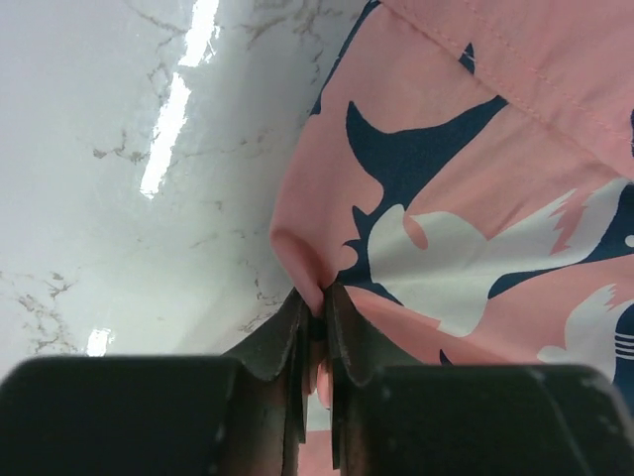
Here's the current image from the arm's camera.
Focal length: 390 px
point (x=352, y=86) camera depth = 109 mm.
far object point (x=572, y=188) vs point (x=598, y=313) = Point (x=598, y=313).
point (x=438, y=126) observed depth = 116 mm.
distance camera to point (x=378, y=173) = 123 mm.
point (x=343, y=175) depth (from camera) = 122 mm.
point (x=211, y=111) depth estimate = 111 mm.
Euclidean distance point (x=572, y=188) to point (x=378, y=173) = 67 mm.
